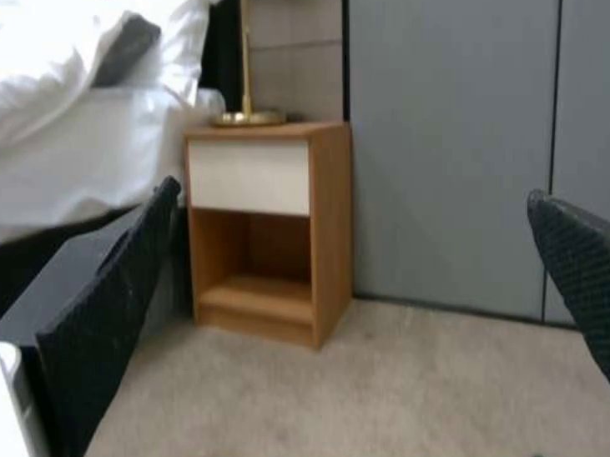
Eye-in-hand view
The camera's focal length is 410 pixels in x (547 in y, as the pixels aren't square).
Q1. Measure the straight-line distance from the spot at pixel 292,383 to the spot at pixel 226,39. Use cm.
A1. approx. 83.2 cm

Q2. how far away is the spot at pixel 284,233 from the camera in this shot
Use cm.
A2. approx. 133.0 cm

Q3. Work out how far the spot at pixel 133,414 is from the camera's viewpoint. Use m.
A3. approx. 0.889 m

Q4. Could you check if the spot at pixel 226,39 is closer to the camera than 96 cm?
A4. no

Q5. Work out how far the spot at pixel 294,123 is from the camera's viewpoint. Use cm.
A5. approx. 127.9 cm

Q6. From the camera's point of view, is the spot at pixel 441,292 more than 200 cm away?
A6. no

